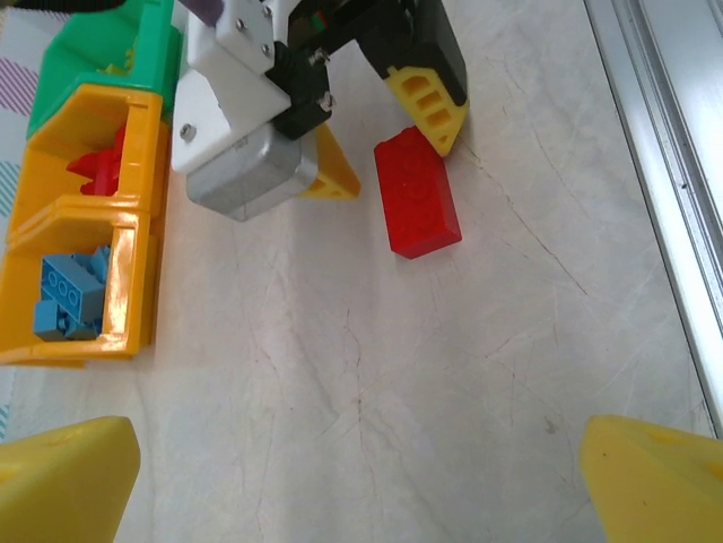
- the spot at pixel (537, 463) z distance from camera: 18.2 cm
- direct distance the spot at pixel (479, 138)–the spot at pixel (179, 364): 27.8 cm
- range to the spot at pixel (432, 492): 20.7 cm
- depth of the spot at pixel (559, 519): 17.4 cm
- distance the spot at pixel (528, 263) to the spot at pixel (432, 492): 11.6 cm
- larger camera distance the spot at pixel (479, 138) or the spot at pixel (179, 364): the spot at pixel (179, 364)
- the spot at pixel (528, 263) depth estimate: 20.2 cm
